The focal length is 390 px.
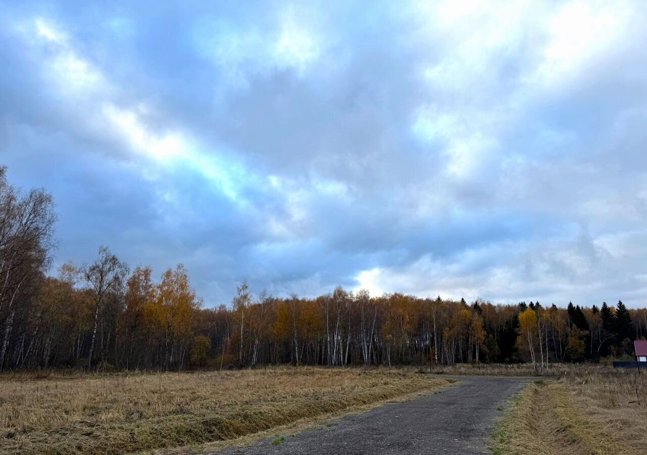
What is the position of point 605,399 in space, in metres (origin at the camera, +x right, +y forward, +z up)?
(15.64, 21.48, -9.51)

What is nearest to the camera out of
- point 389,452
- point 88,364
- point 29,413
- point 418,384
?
point 389,452

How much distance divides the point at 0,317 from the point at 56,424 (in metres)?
29.3

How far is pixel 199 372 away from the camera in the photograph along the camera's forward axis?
4847cm

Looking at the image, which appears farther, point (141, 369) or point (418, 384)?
point (141, 369)

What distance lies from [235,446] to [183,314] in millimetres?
49595

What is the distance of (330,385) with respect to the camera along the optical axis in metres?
26.8

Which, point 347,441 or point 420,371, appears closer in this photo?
point 347,441

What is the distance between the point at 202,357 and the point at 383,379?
165 ft

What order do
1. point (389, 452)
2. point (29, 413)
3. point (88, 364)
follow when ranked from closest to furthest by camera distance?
point (389, 452) → point (29, 413) → point (88, 364)

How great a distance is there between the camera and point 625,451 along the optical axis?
10.5 m

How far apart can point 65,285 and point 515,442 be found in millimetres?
61919

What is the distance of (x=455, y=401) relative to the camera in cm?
2348

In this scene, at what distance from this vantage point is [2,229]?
29750mm

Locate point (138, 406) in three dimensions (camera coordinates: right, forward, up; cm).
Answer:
(-760, 1592, -733)

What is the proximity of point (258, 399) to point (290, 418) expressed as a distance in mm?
3481

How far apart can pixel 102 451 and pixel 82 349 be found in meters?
74.9

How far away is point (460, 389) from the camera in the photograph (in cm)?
3194

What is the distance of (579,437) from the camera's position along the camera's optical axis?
12.1 m

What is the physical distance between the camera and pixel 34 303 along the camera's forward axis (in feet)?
148

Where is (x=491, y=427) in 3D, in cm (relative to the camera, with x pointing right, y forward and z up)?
(624, 1445, -745)

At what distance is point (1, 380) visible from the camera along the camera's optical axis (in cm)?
3086

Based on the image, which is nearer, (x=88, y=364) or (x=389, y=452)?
(x=389, y=452)
